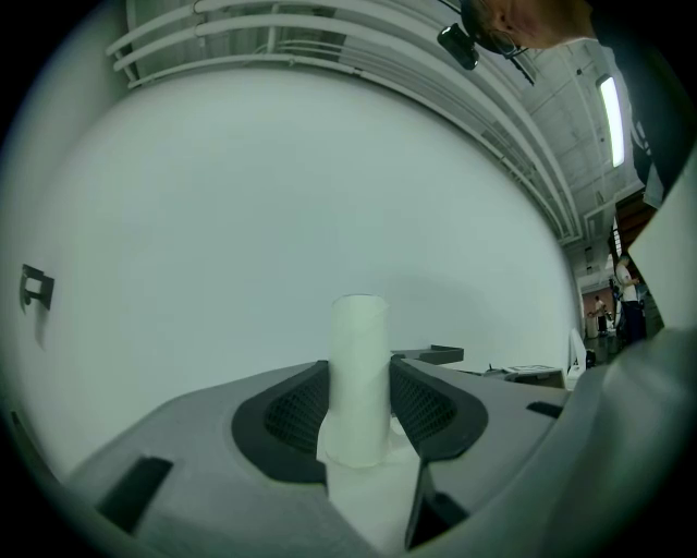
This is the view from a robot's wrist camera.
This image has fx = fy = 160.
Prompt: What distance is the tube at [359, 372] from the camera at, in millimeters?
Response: approximately 103mm

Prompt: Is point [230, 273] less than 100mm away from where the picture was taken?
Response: no

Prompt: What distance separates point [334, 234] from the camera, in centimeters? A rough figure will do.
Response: approximately 34cm

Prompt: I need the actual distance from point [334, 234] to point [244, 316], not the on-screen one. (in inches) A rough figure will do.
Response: approximately 9in

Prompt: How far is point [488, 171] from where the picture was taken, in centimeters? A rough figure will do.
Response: approximately 82cm

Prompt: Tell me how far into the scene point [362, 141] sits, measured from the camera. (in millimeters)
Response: approximately 463mm

